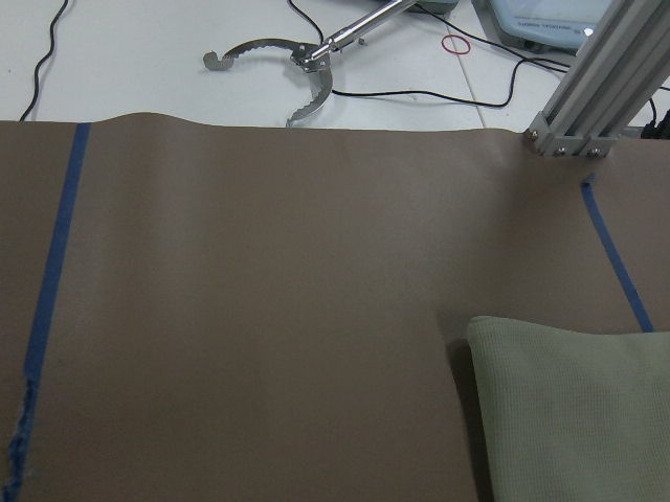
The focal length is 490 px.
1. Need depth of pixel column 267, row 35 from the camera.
24.7 inches
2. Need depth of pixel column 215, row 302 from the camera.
12.1 inches
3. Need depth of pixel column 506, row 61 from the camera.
26.4 inches
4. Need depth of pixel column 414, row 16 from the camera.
27.4 inches
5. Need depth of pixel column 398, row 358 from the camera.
12.1 inches
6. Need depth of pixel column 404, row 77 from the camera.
24.4 inches
